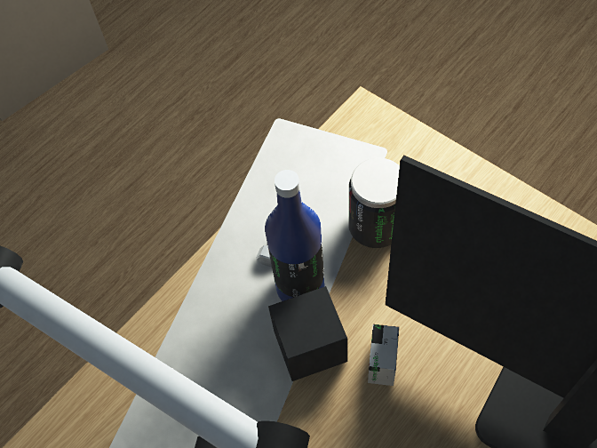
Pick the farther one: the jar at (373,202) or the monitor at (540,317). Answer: The jar.
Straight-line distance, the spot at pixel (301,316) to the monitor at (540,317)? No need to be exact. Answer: Around 33 cm.
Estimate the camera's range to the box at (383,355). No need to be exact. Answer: Around 103 cm.
